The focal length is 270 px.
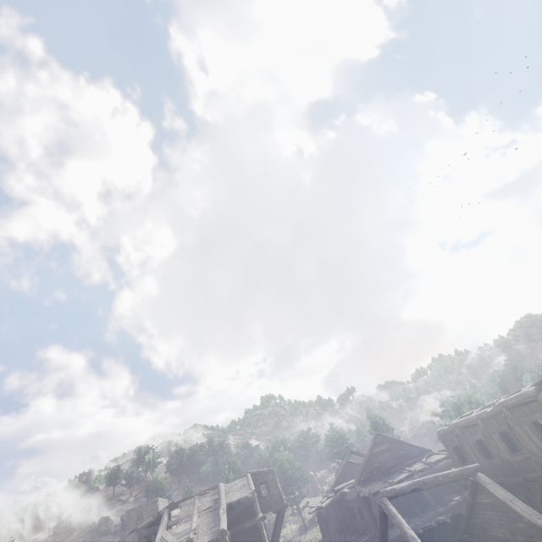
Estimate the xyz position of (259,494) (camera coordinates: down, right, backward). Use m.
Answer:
(19.29, -0.99, -23.42)

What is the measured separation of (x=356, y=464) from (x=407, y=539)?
101 feet

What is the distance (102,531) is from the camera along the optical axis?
72188mm

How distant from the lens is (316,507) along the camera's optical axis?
27344 mm

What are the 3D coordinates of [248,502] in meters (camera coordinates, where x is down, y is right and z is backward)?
(18.10, -1.75, -21.17)

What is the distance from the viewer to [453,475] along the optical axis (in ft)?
42.8

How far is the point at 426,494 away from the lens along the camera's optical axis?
71.3ft

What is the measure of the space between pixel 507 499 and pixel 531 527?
93 cm

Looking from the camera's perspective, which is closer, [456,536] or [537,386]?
[537,386]

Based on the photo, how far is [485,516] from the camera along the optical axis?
12.8m

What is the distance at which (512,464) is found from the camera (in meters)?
13.8

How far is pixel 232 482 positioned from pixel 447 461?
1888 cm

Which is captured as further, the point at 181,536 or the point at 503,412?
the point at 181,536

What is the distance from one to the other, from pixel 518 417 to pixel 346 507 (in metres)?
21.0

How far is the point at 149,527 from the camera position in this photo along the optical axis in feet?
77.3

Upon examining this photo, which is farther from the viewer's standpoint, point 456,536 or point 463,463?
point 463,463

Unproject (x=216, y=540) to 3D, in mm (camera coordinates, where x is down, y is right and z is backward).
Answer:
(17947, -3634, -18031)

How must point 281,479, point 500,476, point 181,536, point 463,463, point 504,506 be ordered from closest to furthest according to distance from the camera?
1. point 504,506
2. point 500,476
3. point 463,463
4. point 181,536
5. point 281,479

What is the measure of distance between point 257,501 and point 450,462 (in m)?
16.8

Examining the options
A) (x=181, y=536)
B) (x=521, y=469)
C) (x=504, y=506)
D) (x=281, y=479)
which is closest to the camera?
(x=504, y=506)

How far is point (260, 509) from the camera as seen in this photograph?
895 inches

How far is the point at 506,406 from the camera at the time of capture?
44.0 ft

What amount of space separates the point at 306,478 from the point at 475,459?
96.9 ft
